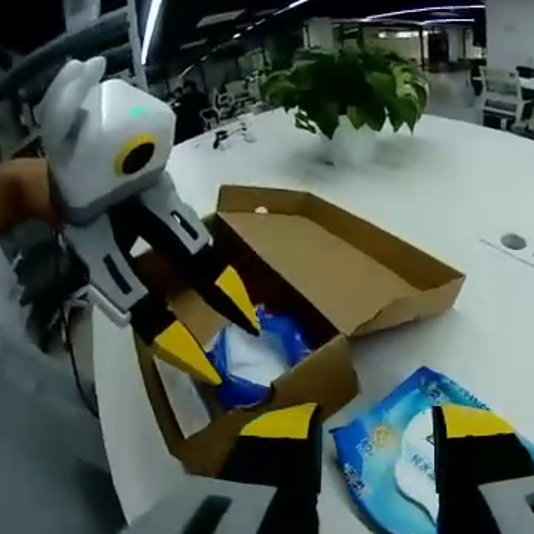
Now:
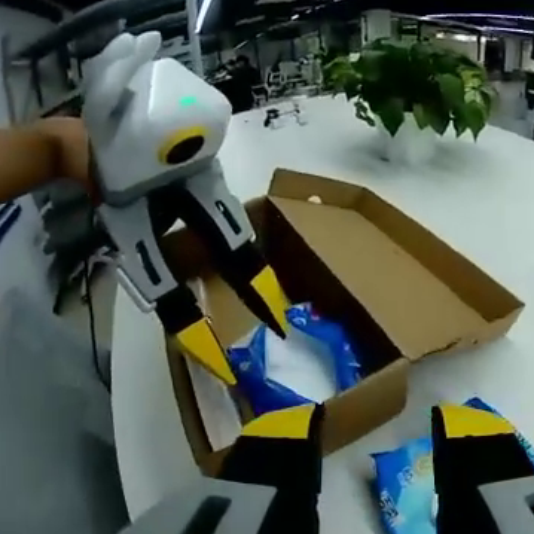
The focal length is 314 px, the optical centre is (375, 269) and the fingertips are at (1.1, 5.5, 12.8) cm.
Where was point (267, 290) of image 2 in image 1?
[232, 289]
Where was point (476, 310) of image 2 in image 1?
[416, 286]
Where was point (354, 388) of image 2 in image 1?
[297, 368]
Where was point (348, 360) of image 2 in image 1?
[300, 348]
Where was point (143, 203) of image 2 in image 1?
[105, 219]
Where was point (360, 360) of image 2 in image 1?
[310, 347]
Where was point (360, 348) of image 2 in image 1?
[309, 336]
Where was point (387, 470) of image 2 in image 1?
[346, 444]
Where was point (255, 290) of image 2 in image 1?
[221, 290]
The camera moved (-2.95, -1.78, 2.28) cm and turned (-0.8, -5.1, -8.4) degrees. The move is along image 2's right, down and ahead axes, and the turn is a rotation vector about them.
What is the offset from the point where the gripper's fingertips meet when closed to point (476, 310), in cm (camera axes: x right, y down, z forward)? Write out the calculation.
Same point in image 1: (416, 286)
Lens distortion: too large to triangulate
Depth by eye ≈ 32.8 cm
Right of the camera ≈ 11.0 cm
Down from the camera ≈ 4.4 cm
Offset = (right, down, depth) - fingertips = (11.0, 4.4, 32.8) - (1.1, 5.5, 12.8) = (9.9, -1.1, 20.0) cm
Is that point where the fingertips would close? no
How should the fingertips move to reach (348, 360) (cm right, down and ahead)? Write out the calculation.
Same point in image 1: (300, 348)
Lens distortion: too large to triangulate
Depth by eye ≈ 24.4 cm
Right of the camera ≈ -2.2 cm
Down from the camera ≈ 7.3 cm
Offset = (right, down, depth) - fingertips = (-2.2, 7.3, 24.4) - (1.1, 5.5, 12.8) = (-3.3, 1.8, 11.6) cm
Is that point where the fingertips would close? no
